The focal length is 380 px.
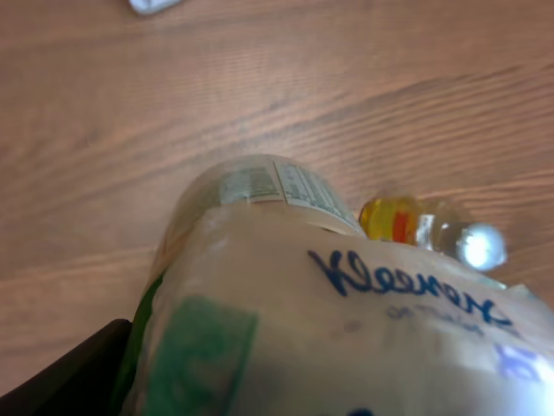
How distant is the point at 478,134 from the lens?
1.347ft

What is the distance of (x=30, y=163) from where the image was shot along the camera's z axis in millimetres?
354

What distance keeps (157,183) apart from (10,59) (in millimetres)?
179

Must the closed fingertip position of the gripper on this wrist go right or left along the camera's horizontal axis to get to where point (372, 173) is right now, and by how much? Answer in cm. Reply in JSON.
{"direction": "right", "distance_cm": 10.2}

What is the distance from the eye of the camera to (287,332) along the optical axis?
0.191 ft

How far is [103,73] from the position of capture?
0.360 meters

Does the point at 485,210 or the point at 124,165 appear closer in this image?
the point at 124,165

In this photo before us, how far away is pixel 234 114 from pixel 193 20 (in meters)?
0.102

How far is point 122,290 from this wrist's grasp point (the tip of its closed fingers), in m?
0.314

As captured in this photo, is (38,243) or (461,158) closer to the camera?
(38,243)

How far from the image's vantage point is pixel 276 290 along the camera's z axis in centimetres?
6.3

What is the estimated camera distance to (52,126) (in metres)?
0.356

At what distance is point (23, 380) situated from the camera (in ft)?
1.171

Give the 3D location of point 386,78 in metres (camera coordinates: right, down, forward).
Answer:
(0.115, -0.137, 0.396)

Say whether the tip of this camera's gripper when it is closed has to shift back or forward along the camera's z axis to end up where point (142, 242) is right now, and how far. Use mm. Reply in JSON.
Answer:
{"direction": "forward", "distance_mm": 273}

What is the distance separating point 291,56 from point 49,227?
29.3 centimetres

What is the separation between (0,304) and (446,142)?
0.480 metres

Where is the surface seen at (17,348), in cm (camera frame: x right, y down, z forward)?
(-25.1, 13.6, 35.5)

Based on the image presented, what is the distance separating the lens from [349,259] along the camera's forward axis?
0.072m

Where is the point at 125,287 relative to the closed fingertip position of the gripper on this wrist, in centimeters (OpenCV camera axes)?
(-14.8, 4.4, 27.2)

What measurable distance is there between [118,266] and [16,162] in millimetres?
138

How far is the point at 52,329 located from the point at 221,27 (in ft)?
1.120

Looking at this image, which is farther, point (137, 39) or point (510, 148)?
point (510, 148)

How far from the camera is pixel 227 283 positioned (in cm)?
6.4

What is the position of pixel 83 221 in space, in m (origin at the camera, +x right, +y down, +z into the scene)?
(-0.188, 0.013, 0.361)
